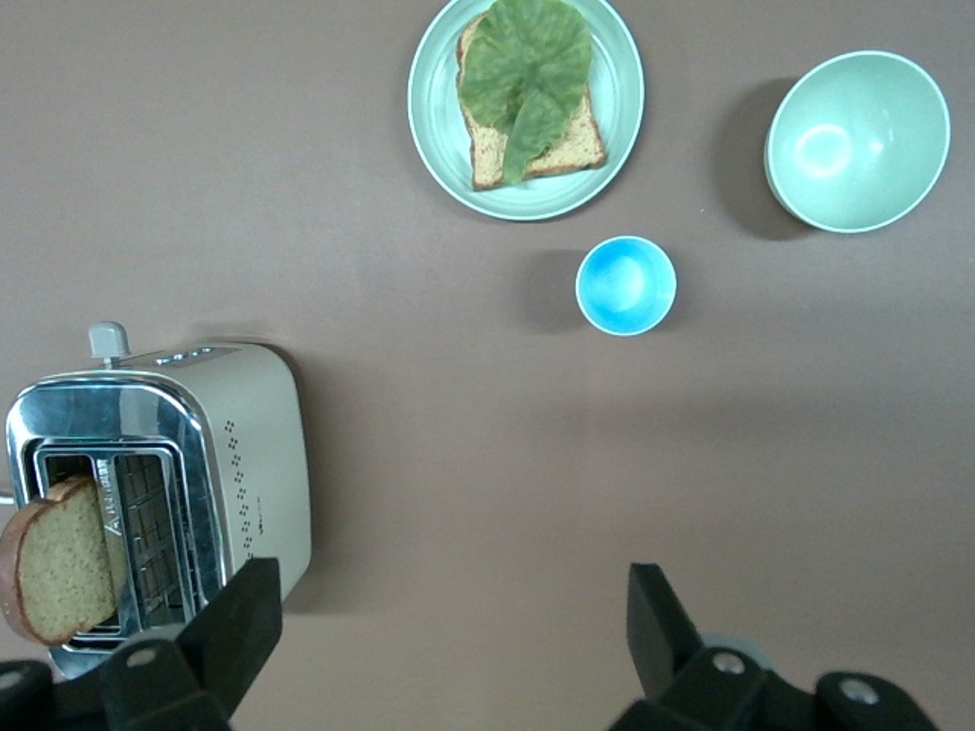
> Fingertips: closer than 0.89 metres to the plate near (437, 128)?
A. No B. Yes
B
> Determine the axial distance between the fingertips and the bread slice near (55, 574).
A. 0.115 metres B. 0.228 metres C. 0.029 metres D. 0.058 metres
B
> Left or right: where is the toaster near (188, 437) relative to the jaws?
A. left B. right
A
> How big is the sideways gap from the hand to the bread slice near (55, 574), and which way?
A. right 0.289 metres B. left 0.289 metres
B
> At what distance from the camera does the toaster near (188, 437) appear?
A. 0.402 metres B. 0.752 metres C. 0.215 metres
A
